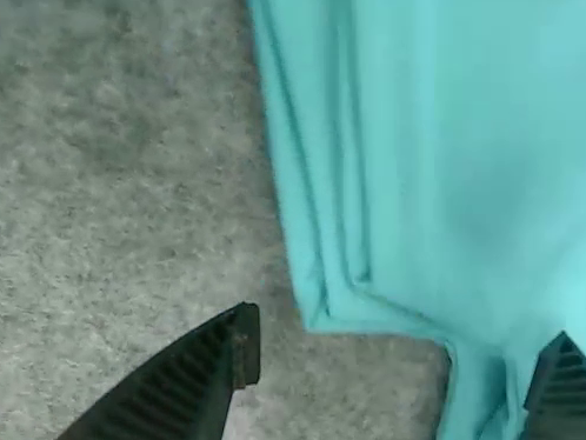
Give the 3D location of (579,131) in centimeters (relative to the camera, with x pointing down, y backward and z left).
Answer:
(-2.0, -12.3, -6.6)

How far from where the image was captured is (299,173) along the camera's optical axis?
0.13m

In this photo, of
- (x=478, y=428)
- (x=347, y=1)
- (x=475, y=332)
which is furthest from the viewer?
(x=478, y=428)

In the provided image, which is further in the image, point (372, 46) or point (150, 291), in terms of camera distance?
point (150, 291)

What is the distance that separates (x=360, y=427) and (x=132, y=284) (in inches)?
3.33

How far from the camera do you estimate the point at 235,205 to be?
0.14 m

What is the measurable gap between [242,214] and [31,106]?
0.182 ft

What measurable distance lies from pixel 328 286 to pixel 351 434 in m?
0.06

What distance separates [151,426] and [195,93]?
7.4cm

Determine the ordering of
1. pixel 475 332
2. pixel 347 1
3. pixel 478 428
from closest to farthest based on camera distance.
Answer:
1. pixel 347 1
2. pixel 475 332
3. pixel 478 428

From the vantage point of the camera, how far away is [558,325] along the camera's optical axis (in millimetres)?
138

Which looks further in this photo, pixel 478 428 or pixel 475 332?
pixel 478 428

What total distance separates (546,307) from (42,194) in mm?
131

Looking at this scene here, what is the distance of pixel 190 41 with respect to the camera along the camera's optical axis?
0.396 ft

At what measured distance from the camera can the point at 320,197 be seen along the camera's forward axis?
0.13 m

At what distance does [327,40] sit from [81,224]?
0.253ft

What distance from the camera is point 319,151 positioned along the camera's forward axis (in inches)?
4.94

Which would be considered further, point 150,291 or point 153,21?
point 150,291

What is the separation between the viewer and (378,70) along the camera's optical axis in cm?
11.9

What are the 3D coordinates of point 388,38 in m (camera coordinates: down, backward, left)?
(-0.040, -0.117, -0.021)

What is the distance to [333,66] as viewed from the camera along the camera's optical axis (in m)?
0.12

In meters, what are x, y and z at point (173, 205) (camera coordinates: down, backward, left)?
(-0.004, -0.137, 0.031)

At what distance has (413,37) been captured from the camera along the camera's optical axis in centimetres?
11.8
